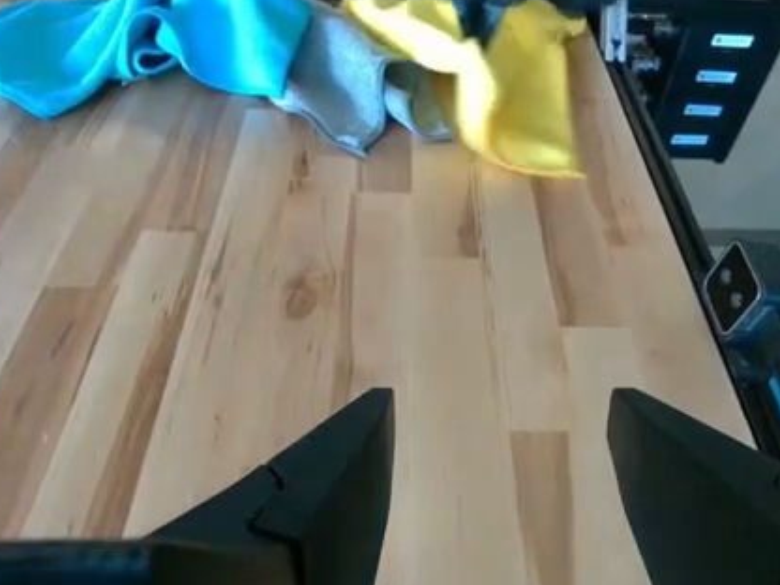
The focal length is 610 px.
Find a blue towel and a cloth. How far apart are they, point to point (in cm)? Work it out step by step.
Blue towel: pixel (209, 19), depth ≈ 47.8 cm
Cloth: pixel (359, 85), depth ≈ 47.9 cm
Gap across the image ≈ 13.1 cm
Depth gap = 47.9 - 47.8 = 0.1 cm
Total distance = √(gap across the image² + depth gap²) = √(13.1² + 0.1²) = 13.1 cm
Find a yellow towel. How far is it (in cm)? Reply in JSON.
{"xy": [509, 102], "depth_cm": 48.8}
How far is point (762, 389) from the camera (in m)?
0.35
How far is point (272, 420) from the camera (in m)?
0.31
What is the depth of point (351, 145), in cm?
46.0
